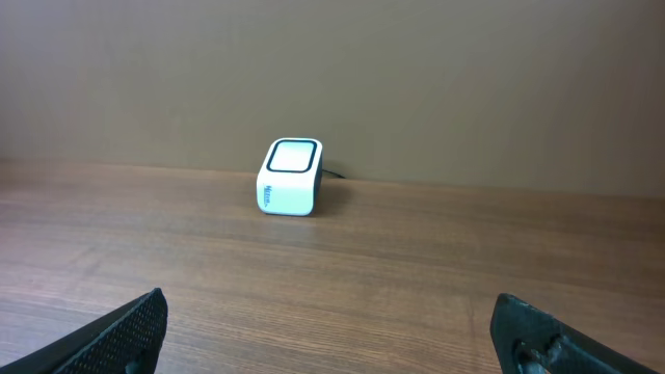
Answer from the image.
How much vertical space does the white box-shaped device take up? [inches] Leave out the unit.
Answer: 3.4
